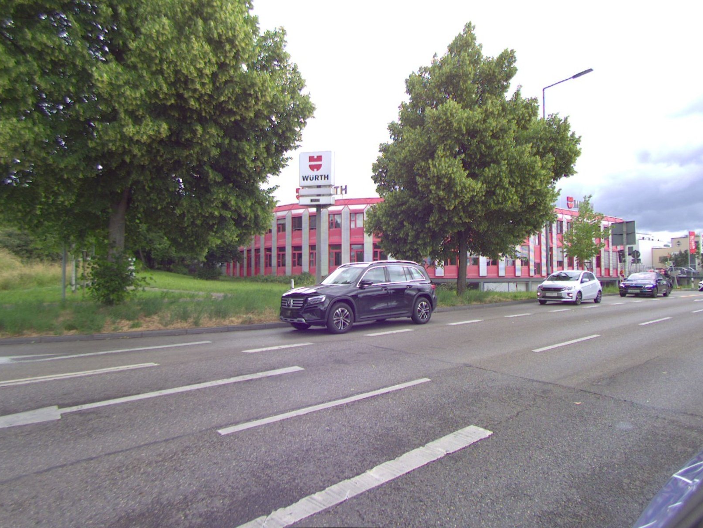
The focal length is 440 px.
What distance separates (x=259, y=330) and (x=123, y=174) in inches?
204

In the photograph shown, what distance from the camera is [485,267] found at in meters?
40.3

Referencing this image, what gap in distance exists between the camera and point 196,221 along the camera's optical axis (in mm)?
12022

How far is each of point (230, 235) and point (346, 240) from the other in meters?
28.9

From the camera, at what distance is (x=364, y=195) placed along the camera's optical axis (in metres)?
40.4

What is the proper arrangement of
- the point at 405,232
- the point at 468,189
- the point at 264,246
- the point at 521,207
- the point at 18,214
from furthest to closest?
the point at 264,246 → the point at 405,232 → the point at 521,207 → the point at 468,189 → the point at 18,214

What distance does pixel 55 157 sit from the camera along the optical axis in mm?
9410

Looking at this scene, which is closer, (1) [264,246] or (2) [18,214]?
(2) [18,214]

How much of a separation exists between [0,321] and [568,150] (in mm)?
20672

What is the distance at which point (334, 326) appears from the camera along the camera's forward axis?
9.97 meters

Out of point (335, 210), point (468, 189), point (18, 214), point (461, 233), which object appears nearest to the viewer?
point (18, 214)

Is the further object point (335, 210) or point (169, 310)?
point (335, 210)

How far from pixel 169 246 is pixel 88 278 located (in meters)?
3.03

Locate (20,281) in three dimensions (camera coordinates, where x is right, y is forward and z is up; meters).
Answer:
(-18.31, 23.57, -0.96)

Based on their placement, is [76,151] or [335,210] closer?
[76,151]

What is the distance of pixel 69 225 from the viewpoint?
452 inches

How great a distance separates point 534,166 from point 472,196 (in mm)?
2516

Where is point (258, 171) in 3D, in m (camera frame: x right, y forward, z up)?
(-2.51, 11.69, 2.40)

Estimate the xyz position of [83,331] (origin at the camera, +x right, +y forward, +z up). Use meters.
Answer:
(-6.12, 9.77, -1.48)

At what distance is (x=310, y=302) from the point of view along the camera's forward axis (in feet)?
32.6

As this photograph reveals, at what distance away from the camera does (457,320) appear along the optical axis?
11717mm

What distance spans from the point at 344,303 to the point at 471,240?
12.7 meters

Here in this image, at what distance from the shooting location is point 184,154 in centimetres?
943
